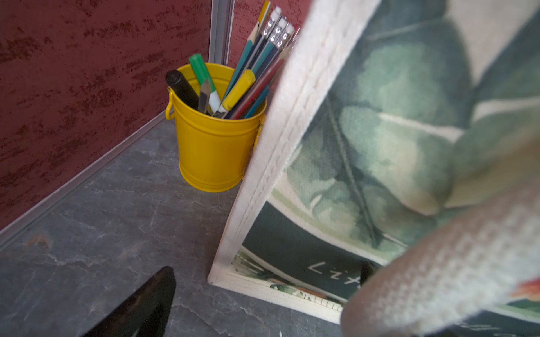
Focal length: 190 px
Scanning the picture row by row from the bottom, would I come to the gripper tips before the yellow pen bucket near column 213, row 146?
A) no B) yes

B

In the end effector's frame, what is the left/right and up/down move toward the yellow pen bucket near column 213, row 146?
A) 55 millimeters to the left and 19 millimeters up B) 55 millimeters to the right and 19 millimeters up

A

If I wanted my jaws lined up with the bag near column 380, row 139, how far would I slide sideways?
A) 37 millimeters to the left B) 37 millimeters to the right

B

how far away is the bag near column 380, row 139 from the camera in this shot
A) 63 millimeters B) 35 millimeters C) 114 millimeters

A

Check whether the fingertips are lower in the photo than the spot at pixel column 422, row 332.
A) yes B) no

B

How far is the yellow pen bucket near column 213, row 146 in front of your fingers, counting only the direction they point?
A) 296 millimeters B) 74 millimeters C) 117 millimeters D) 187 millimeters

C

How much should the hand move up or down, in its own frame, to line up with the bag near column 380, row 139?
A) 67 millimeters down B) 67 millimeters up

B

